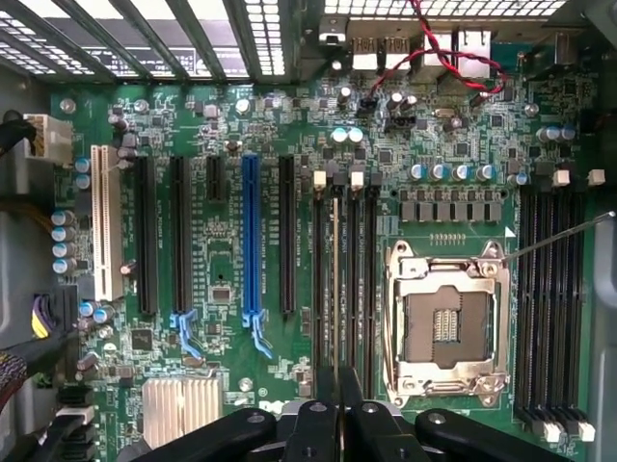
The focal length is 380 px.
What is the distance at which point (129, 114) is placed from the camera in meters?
0.220

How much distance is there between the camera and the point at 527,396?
23.1 centimetres

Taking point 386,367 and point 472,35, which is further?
point 386,367

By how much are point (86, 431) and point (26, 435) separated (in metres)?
0.031

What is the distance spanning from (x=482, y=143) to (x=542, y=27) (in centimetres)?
6.4

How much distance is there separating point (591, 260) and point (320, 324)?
6.74 inches

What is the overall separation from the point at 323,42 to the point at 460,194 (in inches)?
4.62

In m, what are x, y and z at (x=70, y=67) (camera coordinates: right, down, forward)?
(-0.125, -0.088, 0.197)

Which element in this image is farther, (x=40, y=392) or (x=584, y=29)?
(x=40, y=392)

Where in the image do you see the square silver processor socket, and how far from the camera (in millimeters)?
[444, 328], 230 millimeters

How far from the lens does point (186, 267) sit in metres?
0.224

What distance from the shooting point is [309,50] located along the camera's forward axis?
21.4 centimetres

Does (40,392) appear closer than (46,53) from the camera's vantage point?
No

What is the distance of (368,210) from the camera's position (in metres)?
0.222

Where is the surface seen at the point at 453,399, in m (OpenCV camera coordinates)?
(0.090, 0.102, 0.233)

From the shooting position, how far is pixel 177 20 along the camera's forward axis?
15.1 centimetres

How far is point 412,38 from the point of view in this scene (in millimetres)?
204

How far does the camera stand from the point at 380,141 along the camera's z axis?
22.5 cm
